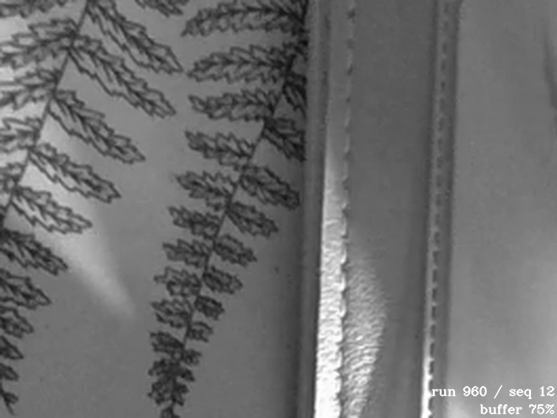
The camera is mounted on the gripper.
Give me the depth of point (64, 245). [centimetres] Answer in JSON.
{"value_cm": 8.3}

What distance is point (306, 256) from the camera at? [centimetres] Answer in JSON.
{"value_cm": 9.2}

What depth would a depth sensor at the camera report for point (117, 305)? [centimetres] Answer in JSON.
{"value_cm": 8.5}

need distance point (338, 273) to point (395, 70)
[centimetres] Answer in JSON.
{"value_cm": 2.4}

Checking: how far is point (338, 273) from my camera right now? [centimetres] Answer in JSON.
{"value_cm": 9.2}

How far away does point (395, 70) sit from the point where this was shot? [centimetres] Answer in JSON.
{"value_cm": 9.4}

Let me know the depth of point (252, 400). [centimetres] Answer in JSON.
{"value_cm": 9.2}

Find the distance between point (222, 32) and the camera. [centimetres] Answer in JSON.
{"value_cm": 9.0}

